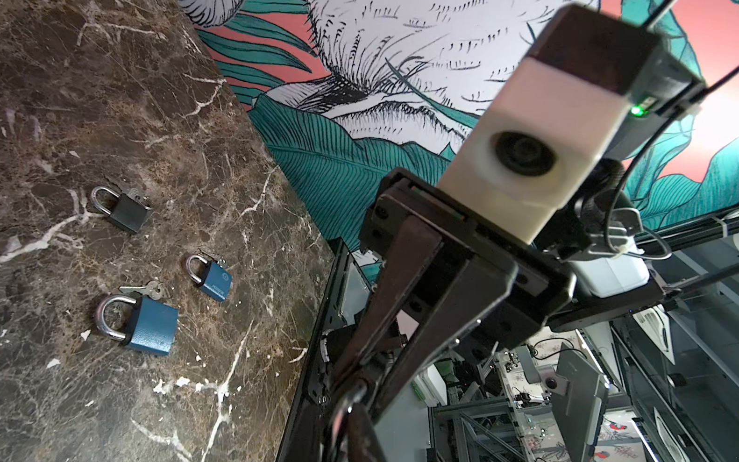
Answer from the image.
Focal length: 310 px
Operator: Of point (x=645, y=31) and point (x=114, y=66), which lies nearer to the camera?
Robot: Point (x=645, y=31)
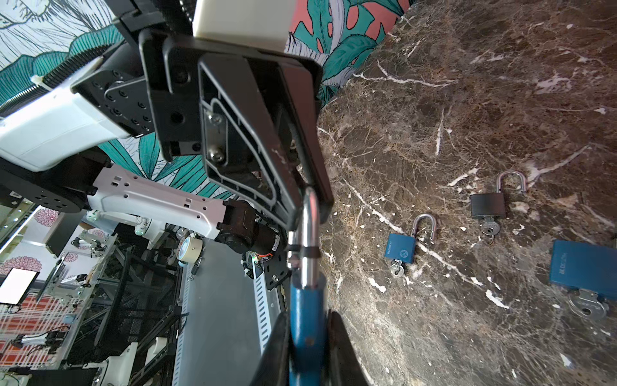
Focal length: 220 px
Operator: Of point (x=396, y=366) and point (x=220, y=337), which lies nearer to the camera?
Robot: Point (x=396, y=366)
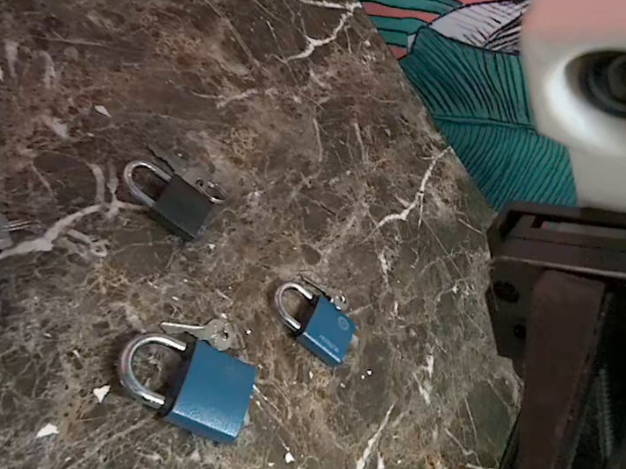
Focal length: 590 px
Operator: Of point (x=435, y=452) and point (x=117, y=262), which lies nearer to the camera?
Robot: Point (x=117, y=262)
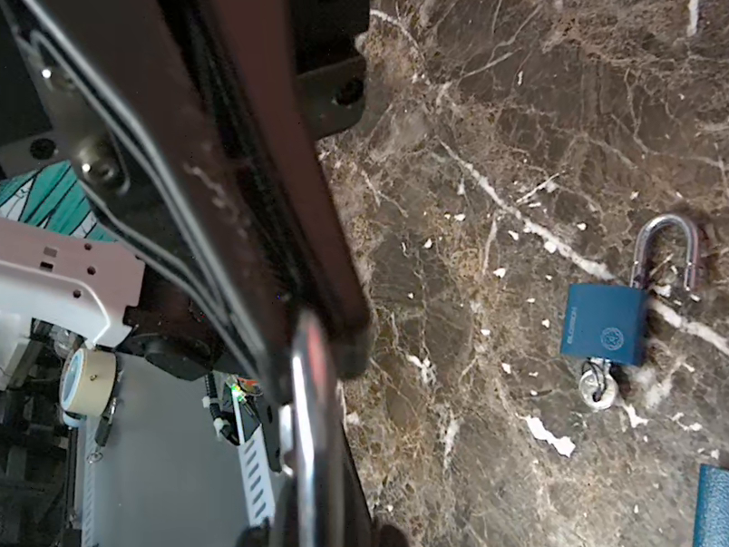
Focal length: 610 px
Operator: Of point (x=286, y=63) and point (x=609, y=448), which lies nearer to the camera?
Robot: Point (x=286, y=63)
